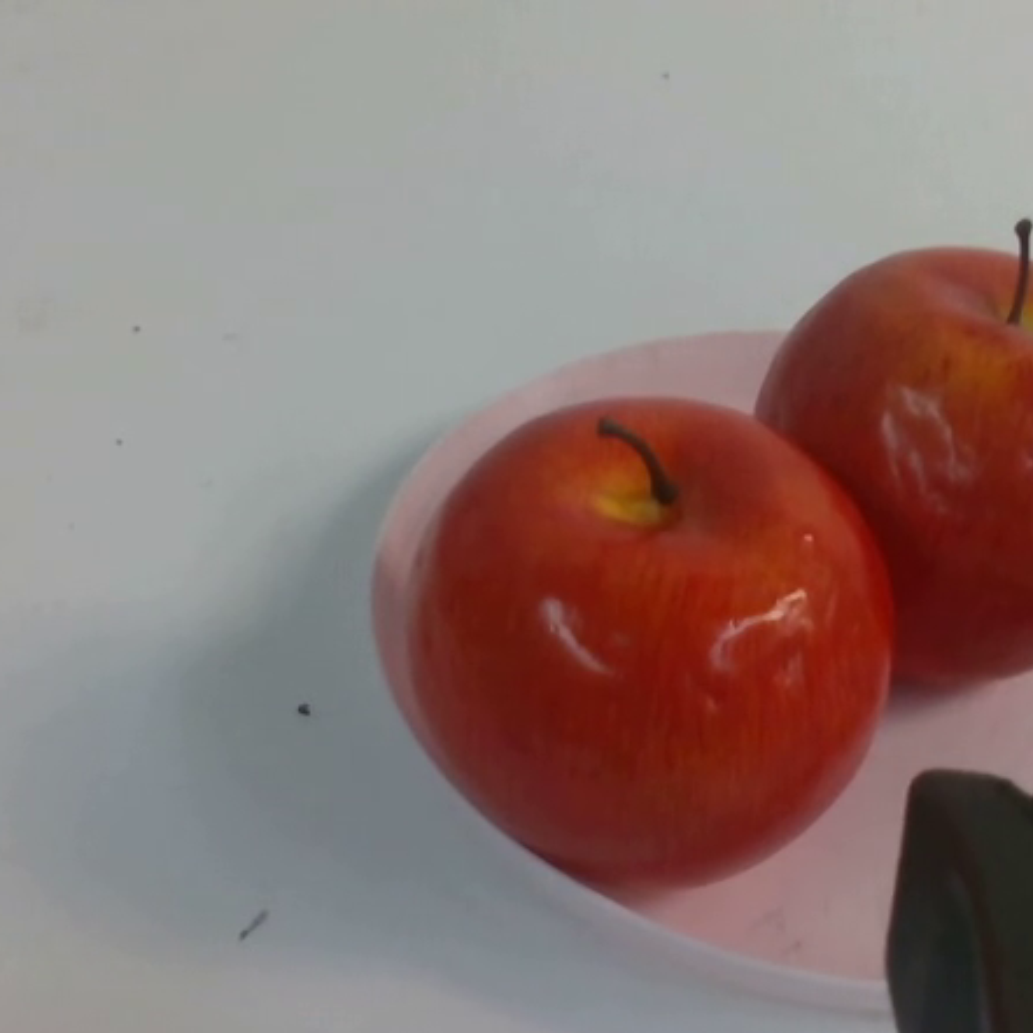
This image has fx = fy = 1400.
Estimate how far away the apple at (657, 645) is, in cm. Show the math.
Actual span: about 7.6 cm
Edges: (458, 486), (838, 790)
Apparent span = sqrt((838 - 458)^2 + (790 - 486)^2) = 487 px
Distance from the camera = focal length * actual span / apparent span = 1400 * 7.6 / 487 = 21.8 cm
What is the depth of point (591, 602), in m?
0.204
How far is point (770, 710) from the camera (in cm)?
20.3
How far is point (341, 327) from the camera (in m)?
0.392
